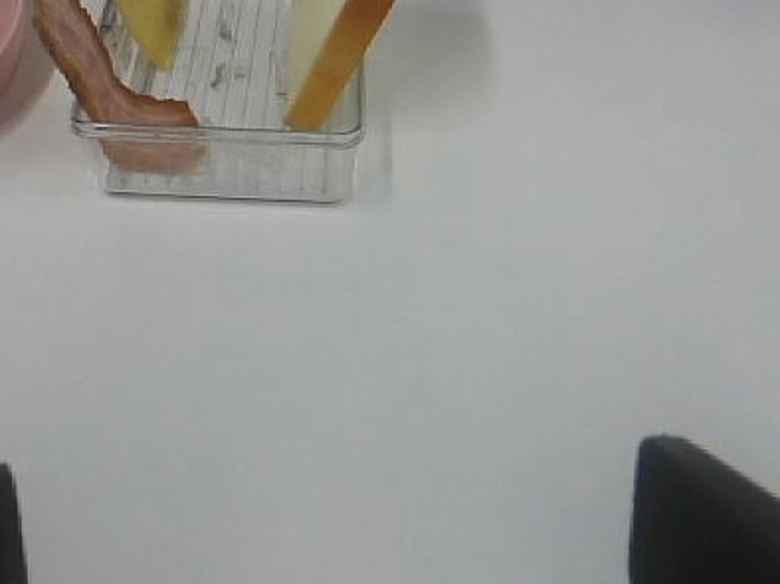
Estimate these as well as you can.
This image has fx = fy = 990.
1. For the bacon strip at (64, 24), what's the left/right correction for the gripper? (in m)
0.102m left.
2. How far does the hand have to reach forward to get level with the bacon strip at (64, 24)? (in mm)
347mm.
